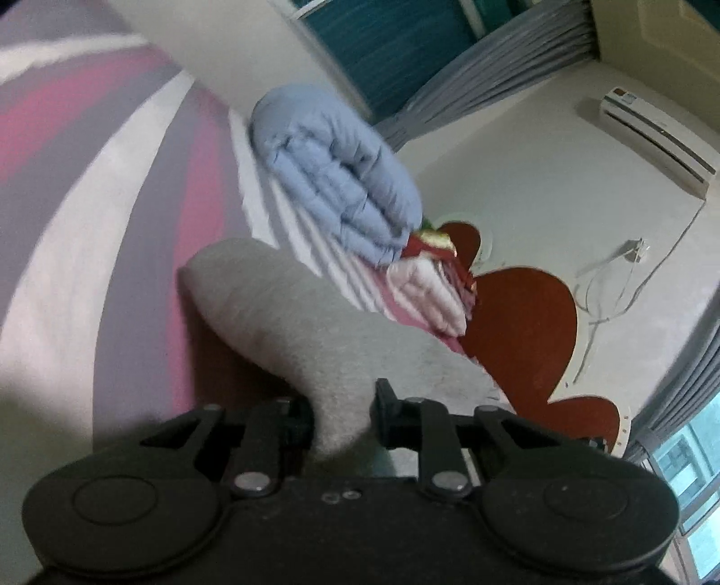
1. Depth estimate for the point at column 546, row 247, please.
137.1 centimeters
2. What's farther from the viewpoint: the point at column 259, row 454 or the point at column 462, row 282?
the point at column 462, row 282
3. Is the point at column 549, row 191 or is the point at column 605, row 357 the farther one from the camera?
the point at column 549, row 191
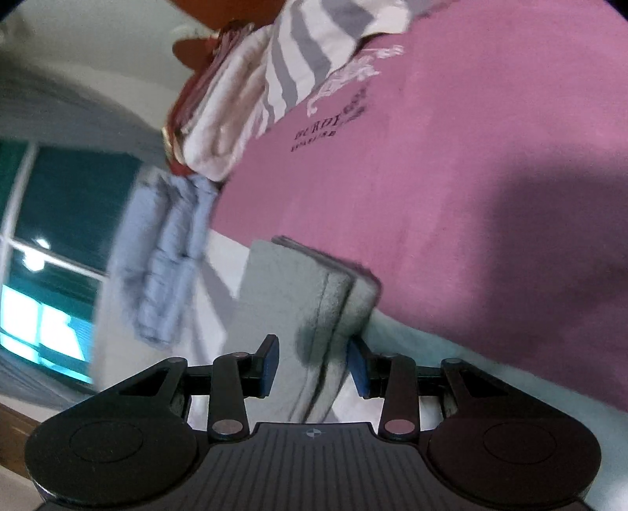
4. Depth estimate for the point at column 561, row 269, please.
8.4 centimeters
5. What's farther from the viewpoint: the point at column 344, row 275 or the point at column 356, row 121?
the point at column 356, row 121
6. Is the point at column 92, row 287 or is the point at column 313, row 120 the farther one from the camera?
the point at column 92, row 287
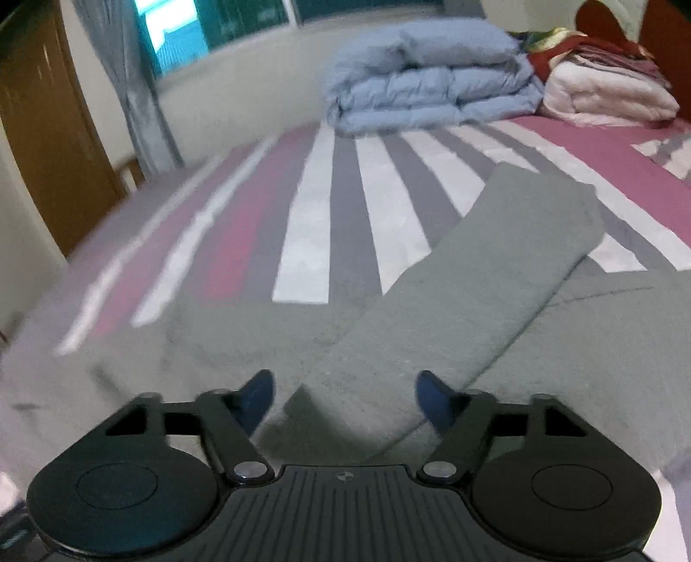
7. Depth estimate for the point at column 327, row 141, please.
70.4 centimeters
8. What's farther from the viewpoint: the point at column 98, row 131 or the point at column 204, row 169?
the point at column 98, row 131
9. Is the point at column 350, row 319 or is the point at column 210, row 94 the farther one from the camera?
the point at column 210, row 94
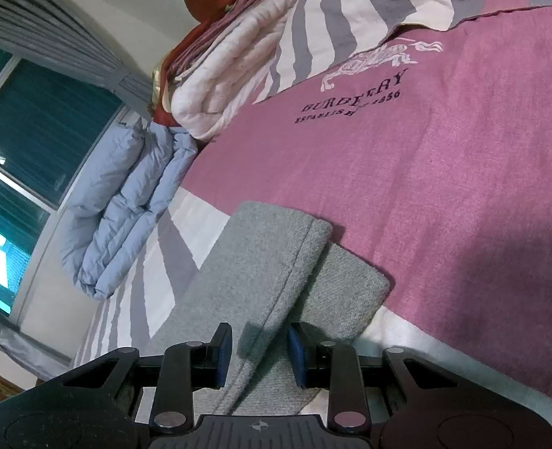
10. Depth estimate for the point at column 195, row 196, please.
55.3 centimeters
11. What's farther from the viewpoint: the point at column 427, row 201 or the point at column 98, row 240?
the point at column 98, row 240
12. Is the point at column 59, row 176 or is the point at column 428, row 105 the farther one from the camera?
the point at column 59, row 176
